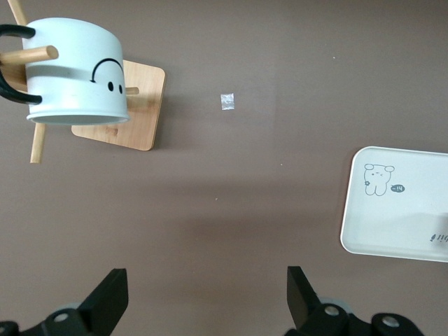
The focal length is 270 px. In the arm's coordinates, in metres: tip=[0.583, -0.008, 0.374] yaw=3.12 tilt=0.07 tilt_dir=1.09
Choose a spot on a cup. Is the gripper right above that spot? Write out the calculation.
Cup: at (77, 73)
Where the gripper would land: (227, 173)
Offset right in the picture ≈ -0.125 m
Offset up in the picture ≈ 0.139 m
Picture right, in the arm's axes = (cos(yaw), sin(yaw)) = (cos(3.12), sin(3.12)) = (-1.000, 0.022)
Picture up, in the arm's axes = (-sin(yaw), cos(yaw)) = (-0.022, -1.000)
Move = offset right × picture right + offset up × picture up = -0.125 × (-1.000, 0.022) + 0.139 × (-0.022, -1.000) = (0.122, -0.142) m
New position = tip + move = (0.583, -0.008) + (0.122, -0.142) = (0.705, -0.150) m
Distance to move = √(0.122² + (-0.142)²) = 0.187 m
Lined up (within 0.02 m)? 0.187 ≥ 0.02, so no
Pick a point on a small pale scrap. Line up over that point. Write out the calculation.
Small pale scrap: at (227, 101)
Where the gripper would land: (227, 173)
Offset right in the picture ≈ 0.003 m
Offset up in the picture ≈ 0.140 m
Picture right, in the arm's axes = (cos(yaw), sin(yaw)) = (cos(3.12), sin(3.12)) = (-1.000, 0.022)
Picture up, in the arm's axes = (-sin(yaw), cos(yaw)) = (-0.022, -1.000)
Move = offset right × picture right + offset up × picture up = 0.003 × (-1.000, 0.022) + 0.140 × (-0.022, -1.000) = (-0.006, -0.140) m
New position = tip + move = (0.583, -0.008) + (-0.006, -0.140) = (0.577, -0.148) m
Distance to move = √((-0.006)² + (-0.140)²) = 0.140 m
Lined up to begin with (within 0.02 m)? 0.140 ≥ 0.02, so no
